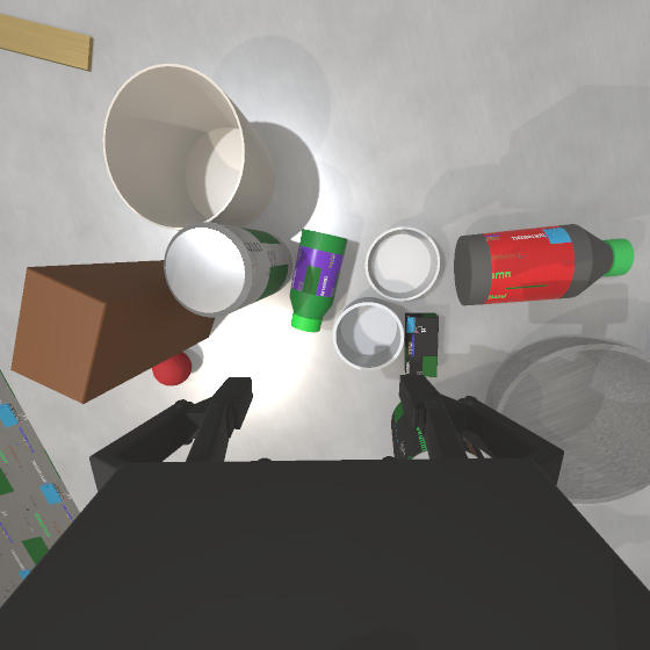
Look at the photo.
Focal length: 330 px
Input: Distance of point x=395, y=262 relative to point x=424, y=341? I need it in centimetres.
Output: 8
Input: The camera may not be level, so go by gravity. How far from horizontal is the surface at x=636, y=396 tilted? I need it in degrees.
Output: 72
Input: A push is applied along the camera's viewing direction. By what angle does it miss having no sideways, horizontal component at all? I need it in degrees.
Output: 15
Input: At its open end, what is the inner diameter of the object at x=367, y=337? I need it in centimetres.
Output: 6
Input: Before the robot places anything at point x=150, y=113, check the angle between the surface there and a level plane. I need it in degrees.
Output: 87
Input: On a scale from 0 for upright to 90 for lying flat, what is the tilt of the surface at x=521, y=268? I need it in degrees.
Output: 89
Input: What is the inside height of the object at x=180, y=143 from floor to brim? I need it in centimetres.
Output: 9
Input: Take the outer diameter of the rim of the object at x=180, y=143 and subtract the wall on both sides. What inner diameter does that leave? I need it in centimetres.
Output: 11
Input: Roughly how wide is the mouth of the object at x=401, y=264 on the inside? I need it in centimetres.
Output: 6
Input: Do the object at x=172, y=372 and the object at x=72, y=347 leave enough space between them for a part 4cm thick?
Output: No
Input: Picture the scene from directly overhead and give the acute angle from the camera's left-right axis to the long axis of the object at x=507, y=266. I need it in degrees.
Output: 6
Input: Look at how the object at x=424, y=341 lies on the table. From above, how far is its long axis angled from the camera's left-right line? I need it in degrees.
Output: 88
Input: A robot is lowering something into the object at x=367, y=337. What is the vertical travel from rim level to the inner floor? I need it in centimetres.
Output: 4
